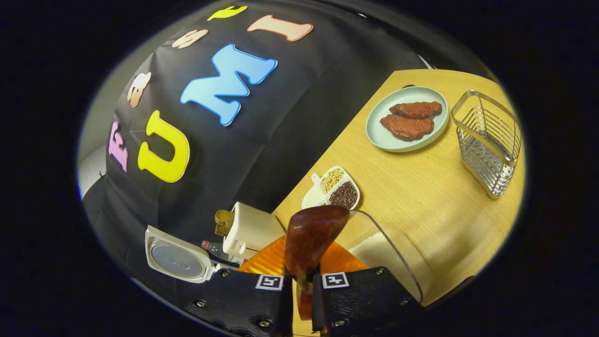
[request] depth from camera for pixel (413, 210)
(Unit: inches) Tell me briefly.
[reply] Looks like 6.8 inches.
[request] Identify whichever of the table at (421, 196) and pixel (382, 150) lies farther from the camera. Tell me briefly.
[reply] It would be pixel (382, 150).
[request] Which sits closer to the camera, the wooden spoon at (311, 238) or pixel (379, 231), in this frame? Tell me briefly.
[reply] the wooden spoon at (311, 238)
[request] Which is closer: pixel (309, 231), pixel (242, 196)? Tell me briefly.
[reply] Pixel (309, 231).
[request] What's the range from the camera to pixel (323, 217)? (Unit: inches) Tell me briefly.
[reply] The depth is 2.7 inches.
